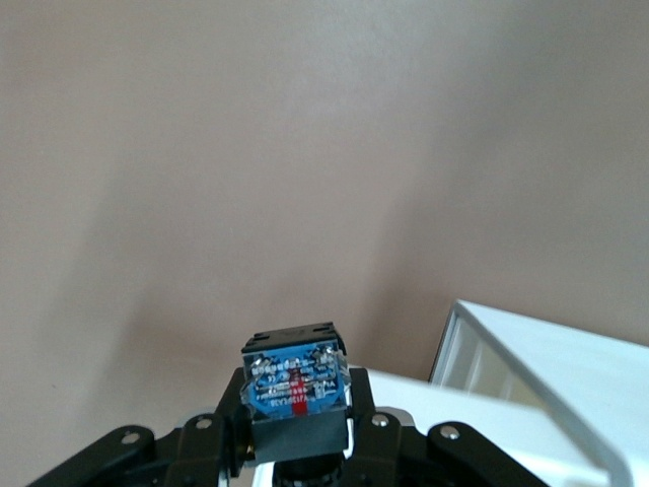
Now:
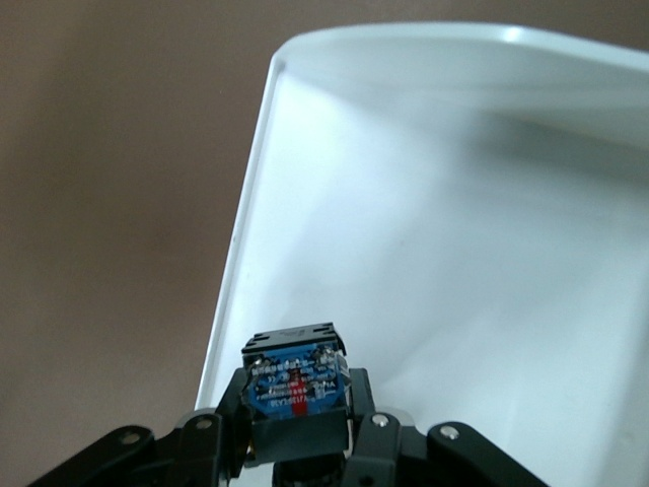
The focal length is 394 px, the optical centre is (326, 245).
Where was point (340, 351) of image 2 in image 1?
on the gripper
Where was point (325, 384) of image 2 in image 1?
moved
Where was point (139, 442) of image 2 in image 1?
on the gripper
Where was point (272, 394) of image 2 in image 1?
moved
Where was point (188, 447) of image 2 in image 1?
on the gripper
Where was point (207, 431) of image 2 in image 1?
on the gripper
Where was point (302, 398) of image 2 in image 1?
moved
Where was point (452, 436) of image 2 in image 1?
on the gripper
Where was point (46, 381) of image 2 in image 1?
hidden
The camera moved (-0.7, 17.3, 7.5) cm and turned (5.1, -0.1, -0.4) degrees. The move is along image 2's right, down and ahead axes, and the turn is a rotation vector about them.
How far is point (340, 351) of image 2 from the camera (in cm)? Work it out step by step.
Same point in image 1: it moves with the camera, so can't triangulate
Estimated depth ≈ 14.7 cm
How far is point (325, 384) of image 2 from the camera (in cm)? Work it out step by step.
Same point in image 1: it moved, so can't triangulate
Estimated depth ≈ 13.7 cm
